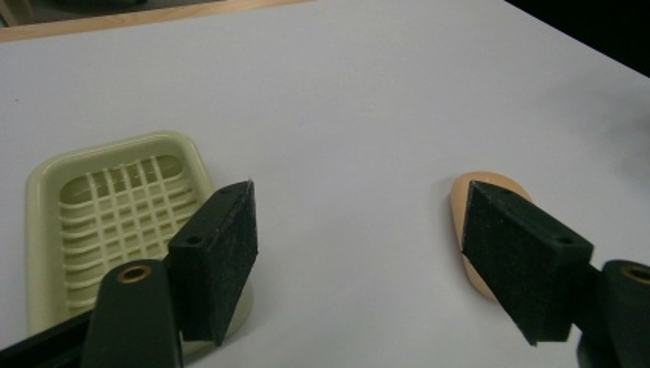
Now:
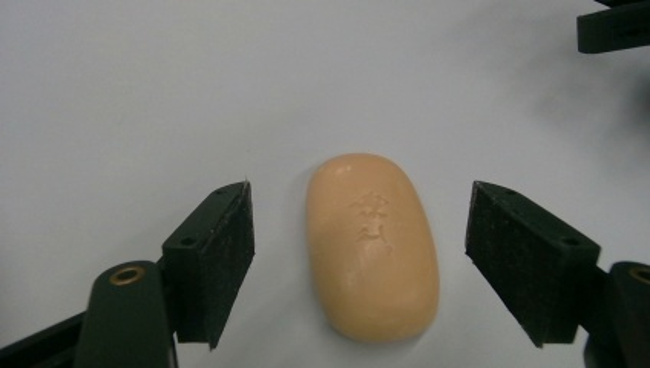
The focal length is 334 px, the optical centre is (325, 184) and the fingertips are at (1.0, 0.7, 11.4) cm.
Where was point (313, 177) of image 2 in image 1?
[454, 184]
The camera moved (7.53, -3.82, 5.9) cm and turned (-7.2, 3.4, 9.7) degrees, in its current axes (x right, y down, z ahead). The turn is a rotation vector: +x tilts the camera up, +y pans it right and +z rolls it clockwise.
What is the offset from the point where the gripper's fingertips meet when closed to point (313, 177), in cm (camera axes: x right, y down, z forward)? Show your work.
Same point in image 1: (454, 184)
Lens distortion: small
Without the rotation = (454, 184) rotated by (7.2, -3.4, -9.7) degrees = (428, 122)
Disparity in x = 428 − 313 = 115 px
Pixels from centre = 428 − 325 = 103 px
Depth = (focal length × move right − pixels from centre × move ahead) / disparity = (334 × 7.53 − 103 × 5.9) / 115 = (2515.02 − 607.7) / 115 = 1907.32 / 115 = 16.6 cm
Right of the camera = (x − centre x) × depth / focal length = (313 − 325) × 16.6 / 334 = -0.6 cm
Down from the camera = (y − centre y) × depth / focal length = (177 − 184) × 16.6 / 334 = -0.3 cm
Offset = (right, down, depth) − fingertips = (-0.6, -0.3, 16.6) − (1.0, 0.7, 11.4) = (-1.6, -1.0, 5.2) cm
Between the fingers? no
